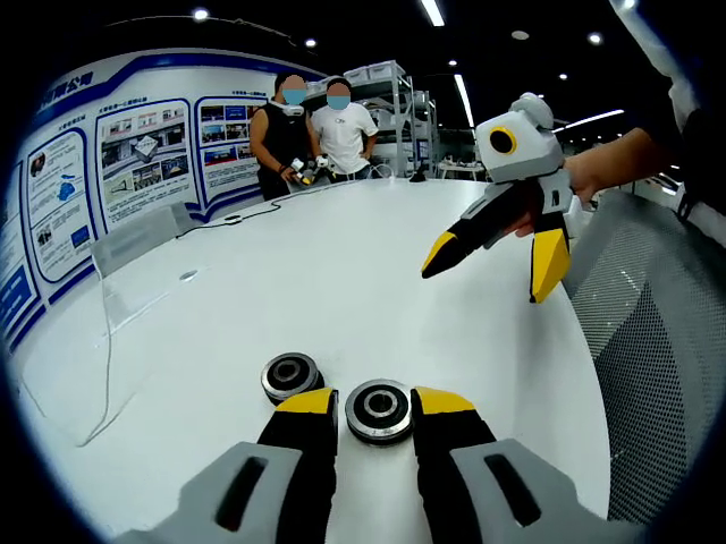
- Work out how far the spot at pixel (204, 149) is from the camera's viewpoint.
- roughly 158 cm
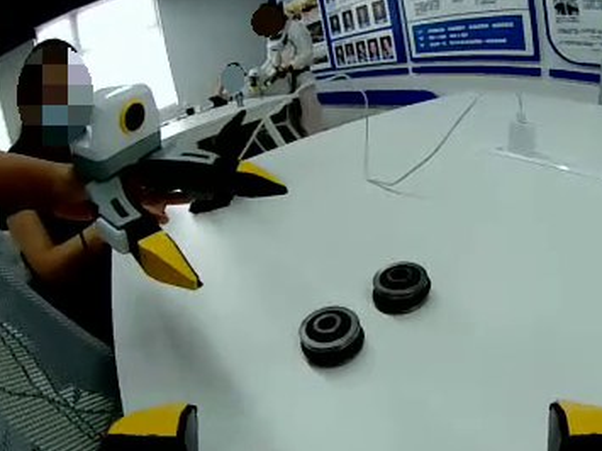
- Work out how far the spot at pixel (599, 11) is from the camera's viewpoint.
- roughly 120 cm
